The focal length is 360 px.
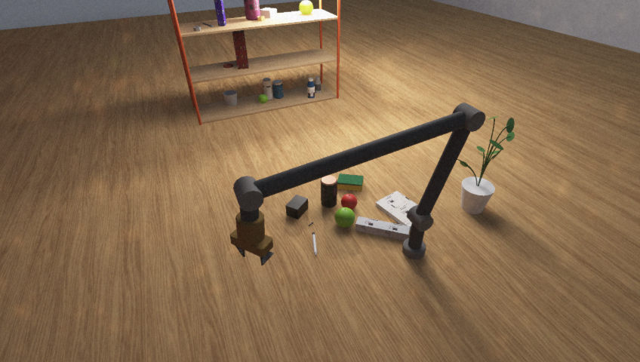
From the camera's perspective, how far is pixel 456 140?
1002mm

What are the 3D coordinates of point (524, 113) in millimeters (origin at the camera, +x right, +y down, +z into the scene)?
(1211, -399, 2111)

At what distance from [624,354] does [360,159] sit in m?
0.875

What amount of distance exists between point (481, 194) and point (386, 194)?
1.203 feet

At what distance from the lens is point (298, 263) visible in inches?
47.95

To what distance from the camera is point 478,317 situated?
3.422 ft

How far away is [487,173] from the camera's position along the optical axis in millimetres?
1623

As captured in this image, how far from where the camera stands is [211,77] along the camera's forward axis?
1.979 metres

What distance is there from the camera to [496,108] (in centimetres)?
217.6

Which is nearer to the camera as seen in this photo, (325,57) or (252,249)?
(252,249)

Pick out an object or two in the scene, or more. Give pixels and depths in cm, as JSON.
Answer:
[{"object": "sponge", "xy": [350, 182], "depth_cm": 152.9}, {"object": "book", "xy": [396, 207], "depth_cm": 141.4}, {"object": "block", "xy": [296, 207], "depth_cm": 138.0}, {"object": "box", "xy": [382, 228], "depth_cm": 130.2}]

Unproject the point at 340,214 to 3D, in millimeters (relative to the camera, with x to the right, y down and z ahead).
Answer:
(77, 124, 1320)

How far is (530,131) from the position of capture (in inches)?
76.11

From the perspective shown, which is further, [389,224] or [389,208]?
[389,208]

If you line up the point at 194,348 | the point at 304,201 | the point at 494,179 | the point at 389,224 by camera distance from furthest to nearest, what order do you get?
1. the point at 494,179
2. the point at 304,201
3. the point at 389,224
4. the point at 194,348

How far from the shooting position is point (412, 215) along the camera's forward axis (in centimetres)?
114.8

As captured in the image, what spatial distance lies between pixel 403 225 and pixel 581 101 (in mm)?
1746

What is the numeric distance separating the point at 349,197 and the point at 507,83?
1.784 meters
